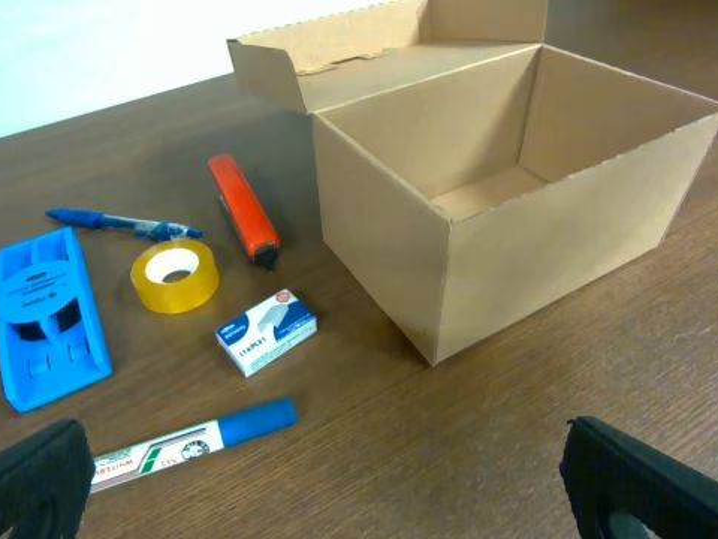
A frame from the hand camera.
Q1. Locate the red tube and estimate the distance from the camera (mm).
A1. x=244, y=208, 334 mm

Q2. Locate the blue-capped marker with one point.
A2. x=190, y=443

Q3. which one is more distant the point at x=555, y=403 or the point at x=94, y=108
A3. The point at x=94, y=108, I'd say.

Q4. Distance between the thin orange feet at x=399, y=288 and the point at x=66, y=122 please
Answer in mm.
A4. I can't find the thin orange feet in this picture.

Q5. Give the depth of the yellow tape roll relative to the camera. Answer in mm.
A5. It's 319 mm away.

